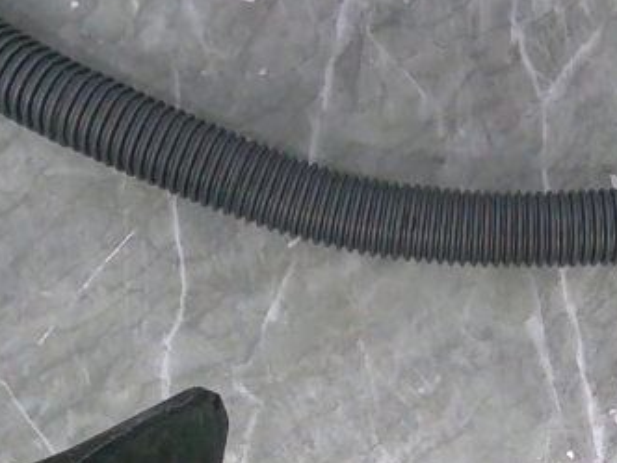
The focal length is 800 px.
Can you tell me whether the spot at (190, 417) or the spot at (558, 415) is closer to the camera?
The spot at (190, 417).

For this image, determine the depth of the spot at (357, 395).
27.5 centimetres.

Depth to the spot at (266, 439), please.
28.1 centimetres.

